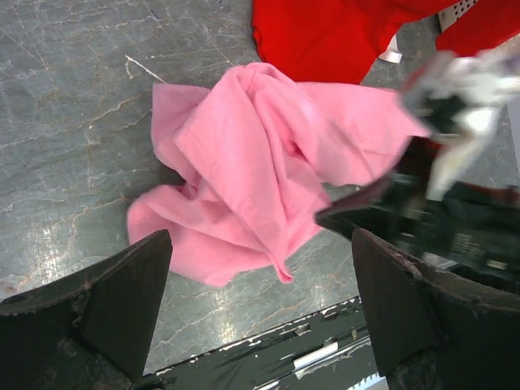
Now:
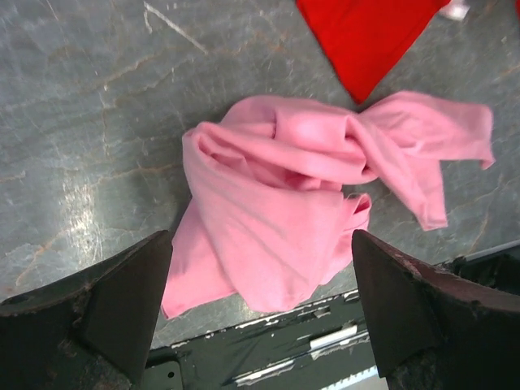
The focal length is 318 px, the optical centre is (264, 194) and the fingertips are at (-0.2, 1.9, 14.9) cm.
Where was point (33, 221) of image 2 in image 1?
[19, 251]
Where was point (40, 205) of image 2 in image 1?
[26, 236]
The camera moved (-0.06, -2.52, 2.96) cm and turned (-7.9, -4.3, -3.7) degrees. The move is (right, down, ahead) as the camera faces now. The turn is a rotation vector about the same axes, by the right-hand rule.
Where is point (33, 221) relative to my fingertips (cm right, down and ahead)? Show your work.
Match in image 1: (19, 251)
Lens distortion: small
With the camera's turn undone = (19, 251) rotated by (7.9, 4.3, 3.7) degrees = (56, 191)
Parallax in y = 191 - 221 = -30 px
Pixels from centre = 191 - 194 = -3 px
Depth = (focal length * move down - pixels from centre * move ahead) / parallax = (318 * (-2.52) - (-3) * 2.96) / (-30) = (-801.36 - (-8.88)) / (-30) = -792.48 / (-30) = 26.4 cm
Right of the camera: about -19.5 cm
Down from the camera: about 2.3 cm
From the fingertips = (right, down, depth) - fingertips = (-19.5, 2.3, 26.4) - (-0.2, 1.9, 14.9) = (-19.3, 0.4, 11.5) cm
Would closing now pinch that exact spot? no
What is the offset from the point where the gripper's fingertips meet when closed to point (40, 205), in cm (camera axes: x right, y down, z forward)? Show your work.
Match in image 1: (26, 236)
Lens distortion: small
With the camera's turn undone = (26, 236) rotated by (7.9, 4.3, 3.7) degrees = (62, 177)
Parallax in y = 177 - 205 = -28 px
Pixels from centre = 177 - 194 = -17 px
Depth = (focal length * move down - pixels from centre * move ahead) / parallax = (318 * (-2.52) - (-17) * 2.96) / (-28) = (-801.36 - (-50.32)) / (-28) = -751.04 / (-28) = 26.8 cm
Right of the camera: about -19.2 cm
Down from the camera: about 1.0 cm
From the fingertips = (right, down, depth) - fingertips = (-19.2, 1.0, 26.8) - (-0.2, 1.9, 14.9) = (-19.0, -0.9, 11.9) cm
Would closing now pinch that exact spot? no
